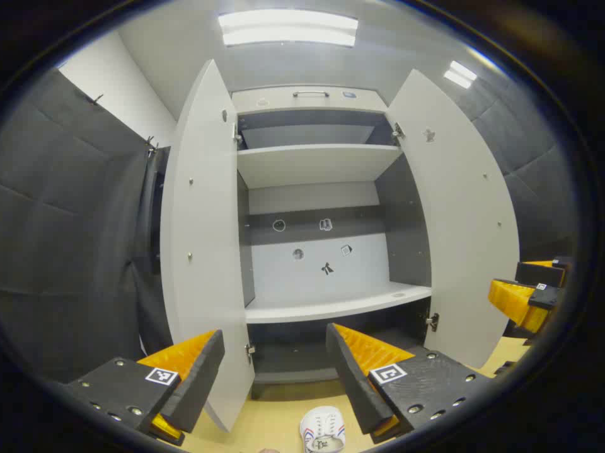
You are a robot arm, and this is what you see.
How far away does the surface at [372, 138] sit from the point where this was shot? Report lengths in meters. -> I'd estimate 0.798m.
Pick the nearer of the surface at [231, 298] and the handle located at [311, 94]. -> Looks like the surface at [231, 298].
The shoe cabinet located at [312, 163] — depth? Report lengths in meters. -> Estimated at 0.671m.
